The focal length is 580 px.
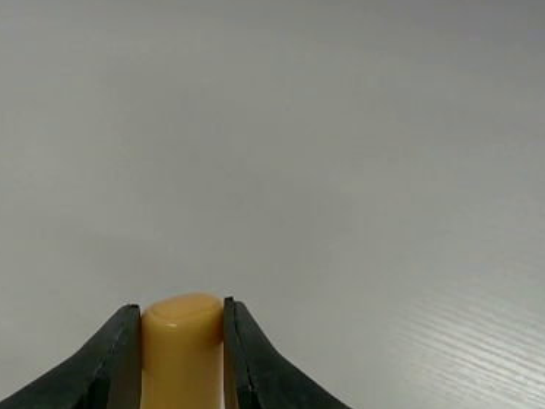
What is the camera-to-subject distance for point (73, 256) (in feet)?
1.259

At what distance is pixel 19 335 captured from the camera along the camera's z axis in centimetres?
36.3

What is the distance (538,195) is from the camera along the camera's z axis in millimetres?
365

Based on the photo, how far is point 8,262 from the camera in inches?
15.30

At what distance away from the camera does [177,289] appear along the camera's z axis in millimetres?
364

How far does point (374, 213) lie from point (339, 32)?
14.7 cm

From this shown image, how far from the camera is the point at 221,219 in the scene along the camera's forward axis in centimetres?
38.3

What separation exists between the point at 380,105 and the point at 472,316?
152 mm

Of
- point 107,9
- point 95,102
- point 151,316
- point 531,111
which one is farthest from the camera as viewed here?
point 107,9

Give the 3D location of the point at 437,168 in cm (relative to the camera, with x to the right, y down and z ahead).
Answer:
(10.3, -2.2, 38.0)

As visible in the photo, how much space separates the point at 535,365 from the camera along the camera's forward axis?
323mm

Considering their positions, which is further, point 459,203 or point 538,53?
point 538,53

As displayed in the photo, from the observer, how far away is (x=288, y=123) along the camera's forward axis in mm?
408

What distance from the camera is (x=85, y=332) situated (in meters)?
0.359

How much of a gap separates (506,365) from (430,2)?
0.259m

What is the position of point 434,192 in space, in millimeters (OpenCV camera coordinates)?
(100, -7, 374)

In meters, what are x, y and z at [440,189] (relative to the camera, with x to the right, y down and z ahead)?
(0.103, -0.009, 0.374)

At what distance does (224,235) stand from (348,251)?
0.261 feet

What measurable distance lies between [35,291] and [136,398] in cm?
28.3

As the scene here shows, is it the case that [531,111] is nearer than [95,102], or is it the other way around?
[531,111]

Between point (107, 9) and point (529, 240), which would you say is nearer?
point (529, 240)

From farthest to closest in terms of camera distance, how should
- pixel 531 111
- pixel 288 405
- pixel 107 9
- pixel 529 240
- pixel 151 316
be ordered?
pixel 107 9
pixel 531 111
pixel 529 240
pixel 151 316
pixel 288 405

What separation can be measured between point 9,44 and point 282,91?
9.72 inches
